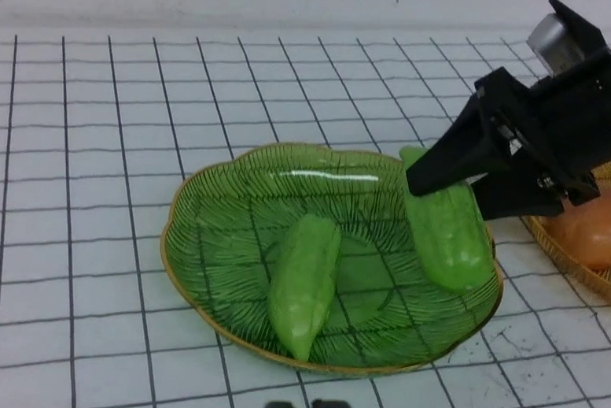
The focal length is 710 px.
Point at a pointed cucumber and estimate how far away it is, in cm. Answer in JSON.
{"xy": [303, 277], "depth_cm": 47.1}
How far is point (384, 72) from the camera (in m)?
0.791
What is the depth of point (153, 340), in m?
0.477
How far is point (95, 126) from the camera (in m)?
0.647
